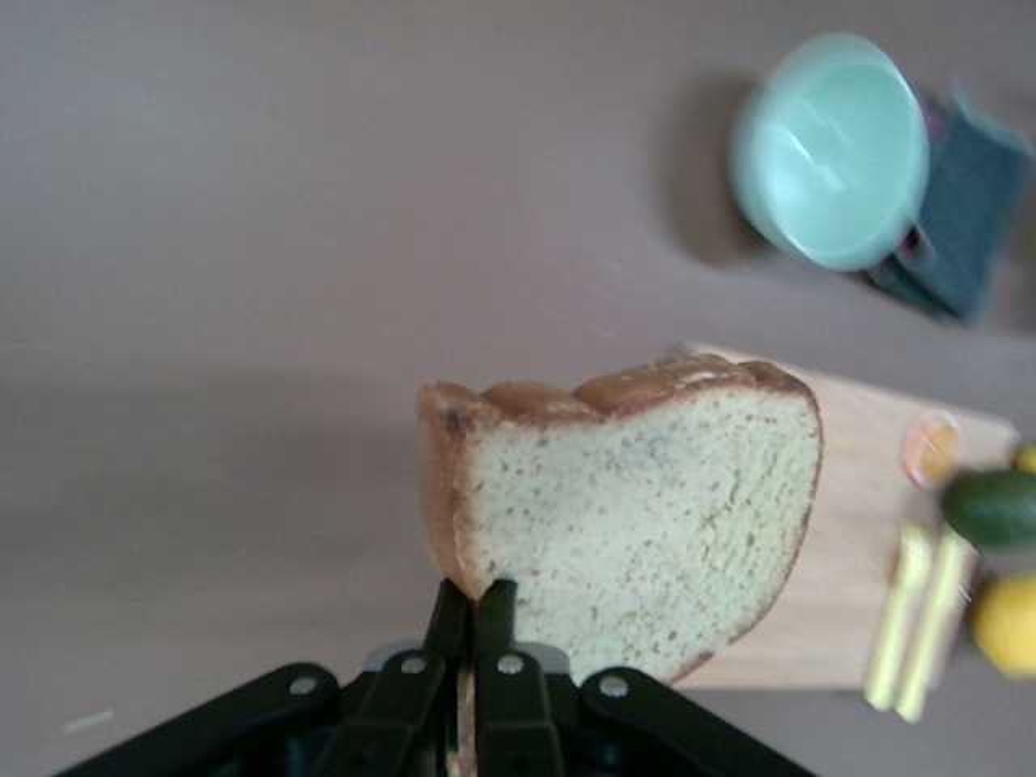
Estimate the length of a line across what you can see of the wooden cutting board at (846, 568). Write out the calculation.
Physical size ≈ 23.9 cm
Endpoints: (809, 686), (901, 394)
Size in the image = √((901 - 809)² + (686 - 394)²) = 306 px
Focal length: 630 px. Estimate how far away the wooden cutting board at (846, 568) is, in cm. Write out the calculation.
Depth = focal length · physical size / size in the image = 630 · 23.9 / 306 = 49.2 cm
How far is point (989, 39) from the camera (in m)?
0.46
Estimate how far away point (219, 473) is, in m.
0.33
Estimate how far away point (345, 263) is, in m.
0.33
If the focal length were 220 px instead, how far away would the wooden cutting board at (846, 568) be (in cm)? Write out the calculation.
Depth = focal length · physical size / size in the image = 220 · 23.9 / 306 = 17.2 cm
